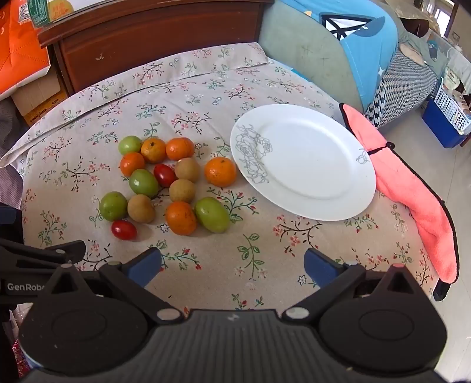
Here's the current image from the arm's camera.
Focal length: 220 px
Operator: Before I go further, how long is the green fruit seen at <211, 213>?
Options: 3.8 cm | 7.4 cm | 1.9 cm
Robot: 3.8 cm
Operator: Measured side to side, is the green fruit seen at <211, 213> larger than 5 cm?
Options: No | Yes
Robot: No
